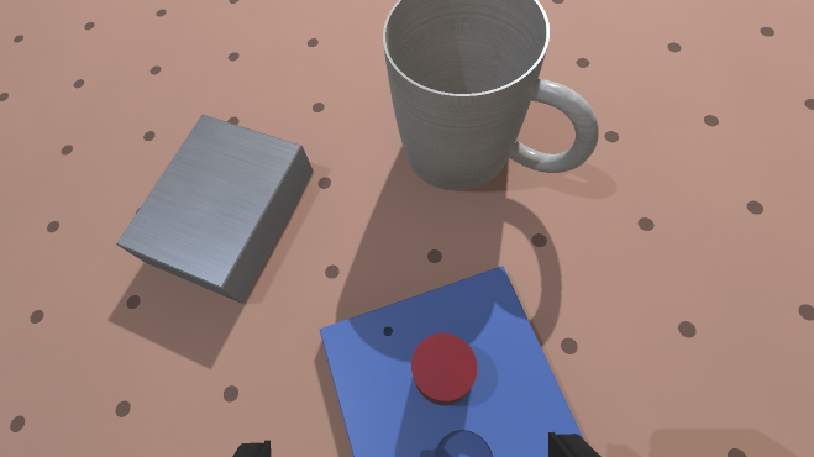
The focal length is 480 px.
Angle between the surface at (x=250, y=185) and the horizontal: 0 degrees
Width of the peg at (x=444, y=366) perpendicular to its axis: 3 cm
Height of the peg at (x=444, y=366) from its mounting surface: 3 cm
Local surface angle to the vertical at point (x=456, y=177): 5 degrees
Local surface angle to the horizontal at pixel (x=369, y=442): 0 degrees
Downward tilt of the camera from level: 66 degrees
